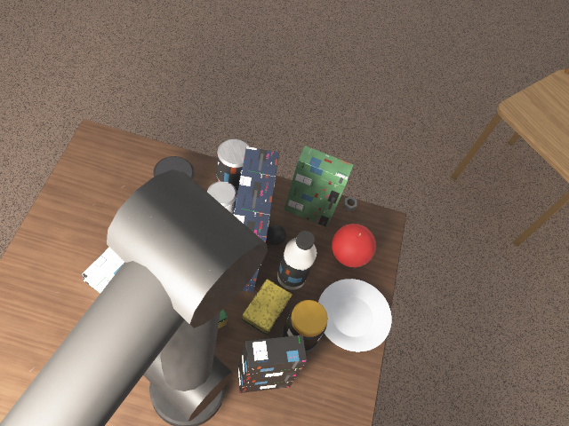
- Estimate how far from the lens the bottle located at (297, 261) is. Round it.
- 95 cm
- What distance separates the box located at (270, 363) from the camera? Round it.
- 80 cm
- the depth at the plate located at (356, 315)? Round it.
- 104 cm
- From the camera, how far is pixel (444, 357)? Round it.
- 201 cm
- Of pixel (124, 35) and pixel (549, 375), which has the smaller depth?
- Pixel (549, 375)
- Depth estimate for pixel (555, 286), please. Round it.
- 223 cm
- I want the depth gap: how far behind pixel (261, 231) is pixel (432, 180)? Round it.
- 156 cm
